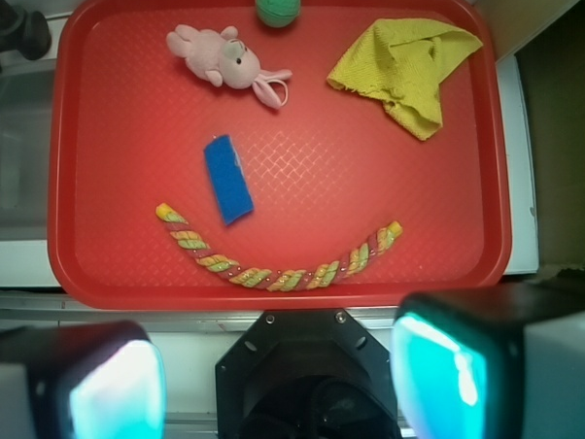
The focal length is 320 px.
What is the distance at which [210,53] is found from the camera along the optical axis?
0.881 feet

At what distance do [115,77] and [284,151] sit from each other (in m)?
0.18

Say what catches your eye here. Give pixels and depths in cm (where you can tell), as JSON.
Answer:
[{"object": "red tray", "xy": [373, 183], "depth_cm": 29.8}, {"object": "green ball", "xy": [277, 7], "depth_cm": 27.4}, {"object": "pink plush animal", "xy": [227, 58], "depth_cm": 26.8}, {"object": "yellow cloth", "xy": [401, 62], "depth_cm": 29.3}, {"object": "braided yellow-pink-green rope", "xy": [275, 276]}, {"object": "blue sponge", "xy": [227, 179], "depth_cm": 27.9}]

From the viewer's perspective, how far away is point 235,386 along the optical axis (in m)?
0.25

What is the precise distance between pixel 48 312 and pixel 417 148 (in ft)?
1.24

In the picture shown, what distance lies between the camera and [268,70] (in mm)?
299

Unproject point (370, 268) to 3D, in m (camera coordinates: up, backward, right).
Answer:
(-0.044, -0.292, 0.071)

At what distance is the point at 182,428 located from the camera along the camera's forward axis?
0.890ft

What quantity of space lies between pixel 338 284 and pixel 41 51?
1.198 feet

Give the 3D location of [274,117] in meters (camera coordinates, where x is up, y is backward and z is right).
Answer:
(0.095, -0.296, -0.016)

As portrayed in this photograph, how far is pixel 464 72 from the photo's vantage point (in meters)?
0.31

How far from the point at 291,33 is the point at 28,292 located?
34.9 centimetres

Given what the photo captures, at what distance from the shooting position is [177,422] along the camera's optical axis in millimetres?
271

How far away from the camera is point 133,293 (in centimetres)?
26.9

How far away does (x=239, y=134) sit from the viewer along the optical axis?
29.3 centimetres
